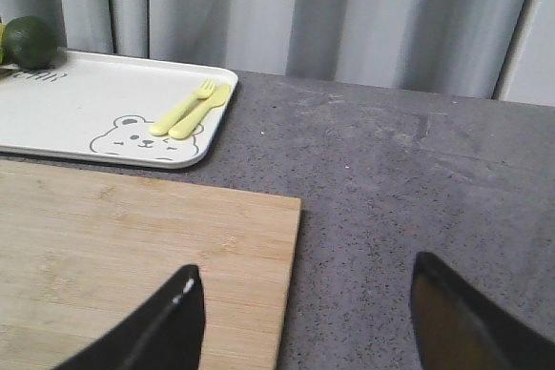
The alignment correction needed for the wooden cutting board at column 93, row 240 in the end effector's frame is 16.9 centimetres left and 11.6 centimetres down.
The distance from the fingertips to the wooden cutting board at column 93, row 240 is 30.8 centimetres.
